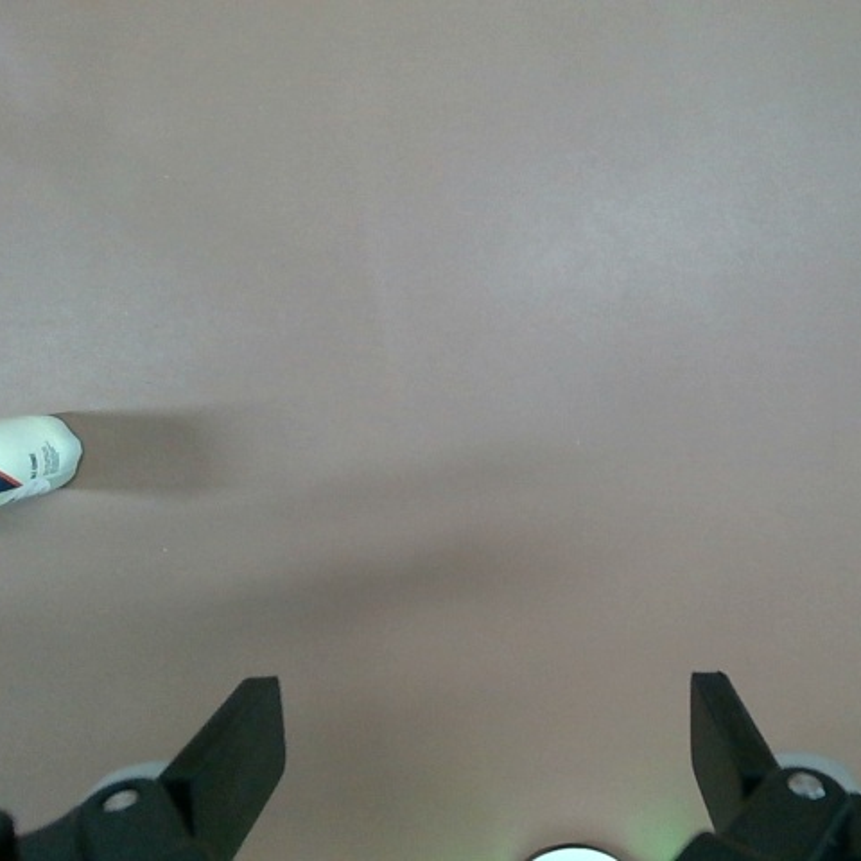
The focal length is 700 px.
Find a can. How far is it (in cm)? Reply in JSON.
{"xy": [9, 458], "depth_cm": 54.3}
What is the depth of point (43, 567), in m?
0.671
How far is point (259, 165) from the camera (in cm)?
61.8
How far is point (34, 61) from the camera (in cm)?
60.8
